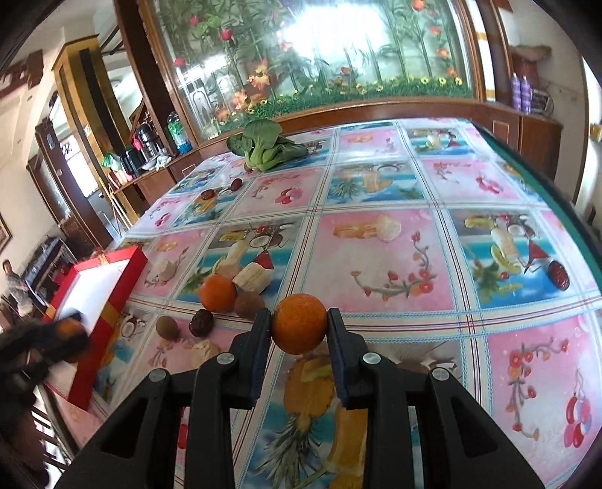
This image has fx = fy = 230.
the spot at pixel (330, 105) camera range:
41.6 inches
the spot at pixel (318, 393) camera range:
5.0 inches
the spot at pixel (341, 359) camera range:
3.2 inches
